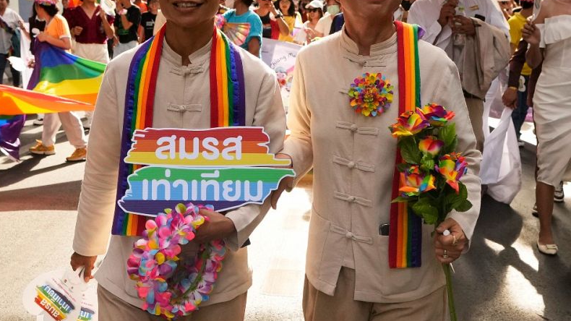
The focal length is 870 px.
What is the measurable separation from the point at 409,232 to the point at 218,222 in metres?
0.63

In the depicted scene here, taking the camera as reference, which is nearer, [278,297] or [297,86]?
[297,86]

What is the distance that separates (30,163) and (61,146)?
127 centimetres

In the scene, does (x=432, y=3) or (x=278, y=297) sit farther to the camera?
(x=432, y=3)

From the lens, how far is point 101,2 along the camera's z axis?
11365 mm

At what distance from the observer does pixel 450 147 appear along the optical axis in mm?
2536

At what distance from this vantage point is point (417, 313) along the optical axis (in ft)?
8.97

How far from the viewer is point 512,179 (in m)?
7.65

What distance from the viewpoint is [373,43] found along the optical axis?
9.05ft

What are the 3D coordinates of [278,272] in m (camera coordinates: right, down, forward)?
(-0.05, 0.77, 5.95)

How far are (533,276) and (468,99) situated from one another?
6.46ft

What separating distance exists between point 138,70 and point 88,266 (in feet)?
2.27

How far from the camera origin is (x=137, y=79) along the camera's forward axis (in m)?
2.67

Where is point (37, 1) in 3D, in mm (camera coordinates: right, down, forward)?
(-2911, -1866, 10547)

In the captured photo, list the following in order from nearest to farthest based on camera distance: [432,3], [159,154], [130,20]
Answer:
[159,154] → [432,3] → [130,20]

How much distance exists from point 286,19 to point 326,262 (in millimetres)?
13001

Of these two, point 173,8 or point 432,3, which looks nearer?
point 173,8

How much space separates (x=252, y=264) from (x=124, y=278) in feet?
11.4

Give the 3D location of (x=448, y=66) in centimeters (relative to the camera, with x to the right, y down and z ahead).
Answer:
(52, -30, 277)

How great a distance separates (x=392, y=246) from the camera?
2698 millimetres

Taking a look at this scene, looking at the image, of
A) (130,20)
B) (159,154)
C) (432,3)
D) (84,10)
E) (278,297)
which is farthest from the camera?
(130,20)

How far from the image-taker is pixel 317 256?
9.24 feet

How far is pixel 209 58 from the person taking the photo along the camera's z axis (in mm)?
2684
